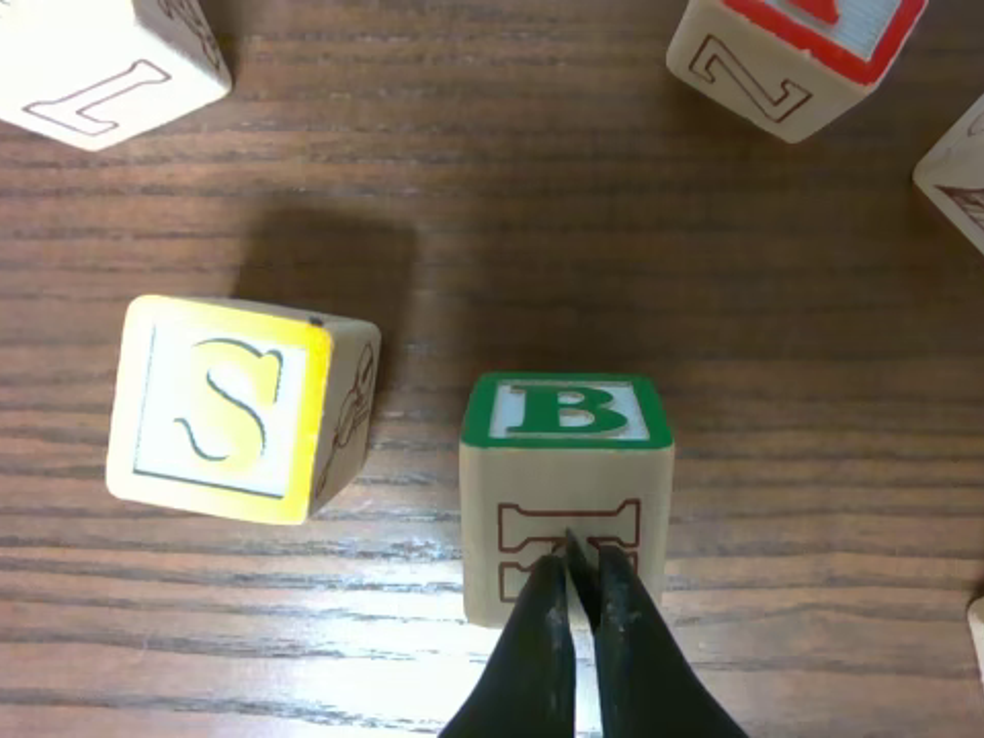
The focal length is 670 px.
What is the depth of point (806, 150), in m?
0.124
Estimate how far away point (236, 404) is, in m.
0.095
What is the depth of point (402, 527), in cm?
12.7
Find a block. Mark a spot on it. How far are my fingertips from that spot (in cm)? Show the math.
Where the fingertips would meet: at (560, 609), depth ~ 9.5 cm
Block: at (247, 376), depth ~ 9.5 cm
Ahead = object depth - fingertip depth = 9.5 - 9.5 = 0.0 cm
Right of the fingertips ~ -4.5 cm
Down from the fingertips ~ -3.3 cm
Distance = sqrt(ahead**2 + right**2 + down**2) = sqrt(0.0**2 + (-4.5)**2 + (-3.3)**2) = 5.6 cm
